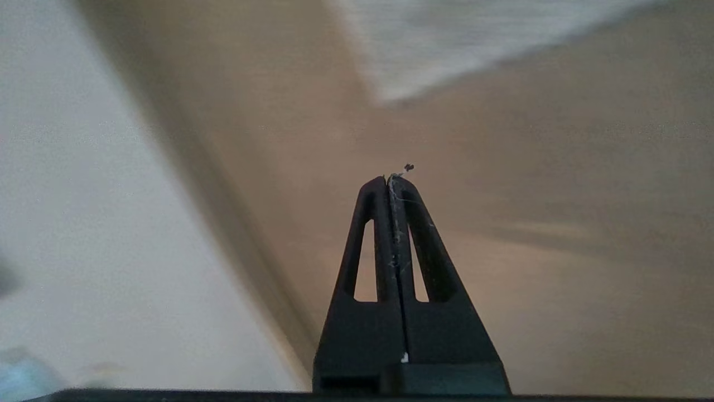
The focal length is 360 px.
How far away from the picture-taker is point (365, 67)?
0.290m

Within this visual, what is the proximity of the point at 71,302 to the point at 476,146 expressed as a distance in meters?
0.536

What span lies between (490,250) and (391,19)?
0.638 ft

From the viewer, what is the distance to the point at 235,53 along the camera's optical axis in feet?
1.379

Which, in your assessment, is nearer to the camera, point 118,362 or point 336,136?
point 336,136

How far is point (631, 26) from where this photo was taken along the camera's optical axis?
16.5 centimetres

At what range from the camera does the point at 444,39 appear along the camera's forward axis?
9.01 inches

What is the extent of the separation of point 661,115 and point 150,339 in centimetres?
62.0

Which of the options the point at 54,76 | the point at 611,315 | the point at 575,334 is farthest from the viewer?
the point at 54,76

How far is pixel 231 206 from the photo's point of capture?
59.0 centimetres

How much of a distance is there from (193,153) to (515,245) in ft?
1.601

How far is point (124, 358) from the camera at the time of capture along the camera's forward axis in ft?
1.648

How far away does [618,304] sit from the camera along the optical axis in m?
0.241

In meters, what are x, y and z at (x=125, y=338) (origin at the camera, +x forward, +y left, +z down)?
(0.504, 0.328, 0.189)

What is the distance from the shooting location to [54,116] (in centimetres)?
46.6

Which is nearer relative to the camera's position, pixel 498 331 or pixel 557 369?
pixel 557 369

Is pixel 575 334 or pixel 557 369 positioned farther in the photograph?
pixel 557 369

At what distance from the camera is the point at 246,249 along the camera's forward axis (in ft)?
1.974

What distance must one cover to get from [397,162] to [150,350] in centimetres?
46.6

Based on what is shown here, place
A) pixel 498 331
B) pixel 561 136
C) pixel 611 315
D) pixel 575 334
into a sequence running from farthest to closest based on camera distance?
pixel 498 331 → pixel 575 334 → pixel 611 315 → pixel 561 136

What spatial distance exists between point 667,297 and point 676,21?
6.18 inches

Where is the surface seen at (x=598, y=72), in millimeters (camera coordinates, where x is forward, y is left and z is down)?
(183, -124, -68)

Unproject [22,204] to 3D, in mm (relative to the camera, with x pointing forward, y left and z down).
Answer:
(444, 416, -1)
